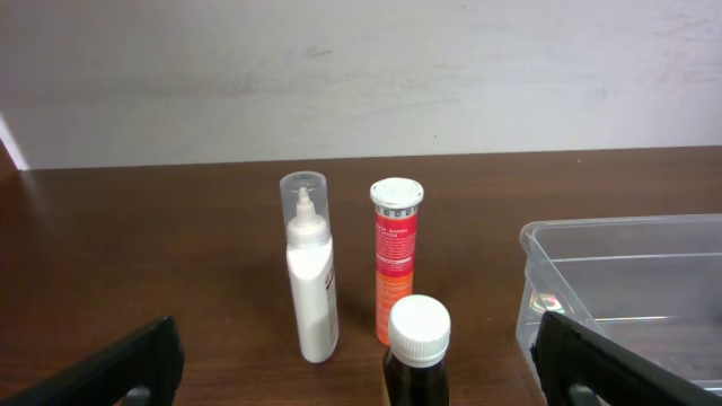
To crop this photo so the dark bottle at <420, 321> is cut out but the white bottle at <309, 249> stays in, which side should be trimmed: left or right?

right

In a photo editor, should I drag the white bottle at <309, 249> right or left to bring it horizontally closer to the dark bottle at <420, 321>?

right

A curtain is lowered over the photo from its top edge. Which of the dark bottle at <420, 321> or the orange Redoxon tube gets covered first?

the orange Redoxon tube

